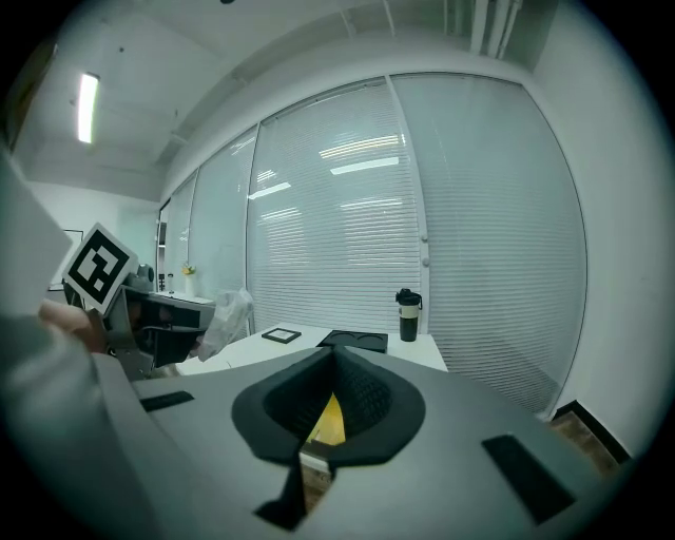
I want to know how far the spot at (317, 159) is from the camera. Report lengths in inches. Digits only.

32.0

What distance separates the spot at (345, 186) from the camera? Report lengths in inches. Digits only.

29.8

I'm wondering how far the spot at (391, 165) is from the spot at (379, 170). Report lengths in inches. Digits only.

2.7

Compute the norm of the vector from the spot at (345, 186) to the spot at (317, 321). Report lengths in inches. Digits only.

28.0

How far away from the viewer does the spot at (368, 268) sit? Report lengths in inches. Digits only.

28.4

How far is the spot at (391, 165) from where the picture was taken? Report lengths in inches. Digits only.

26.7

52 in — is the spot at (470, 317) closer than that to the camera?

yes

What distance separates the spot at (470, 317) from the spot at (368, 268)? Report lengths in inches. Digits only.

20.3

